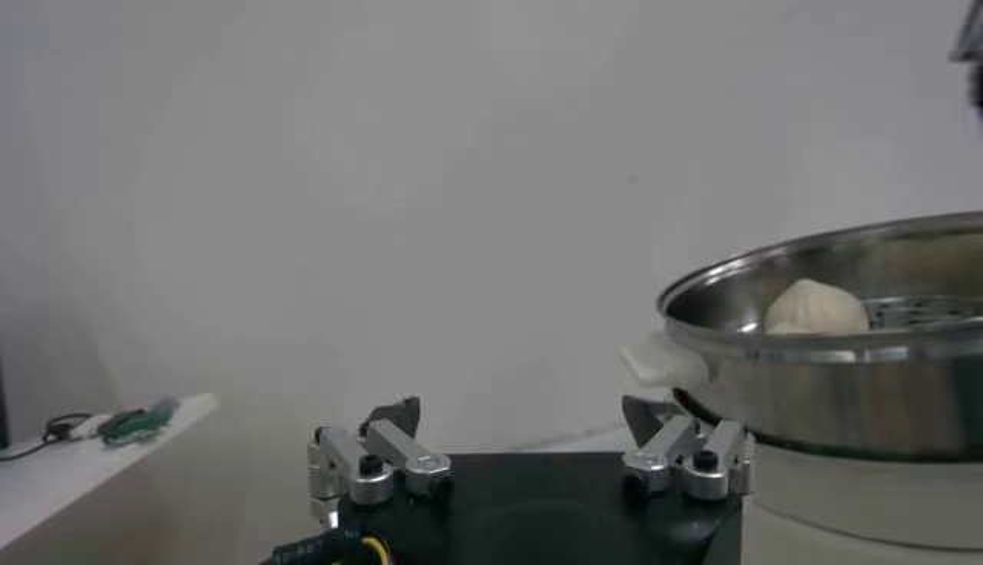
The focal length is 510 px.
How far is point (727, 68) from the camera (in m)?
0.621
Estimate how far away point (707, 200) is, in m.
0.647
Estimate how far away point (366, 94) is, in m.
0.658
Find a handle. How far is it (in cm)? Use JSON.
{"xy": [664, 364], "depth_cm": 35.8}
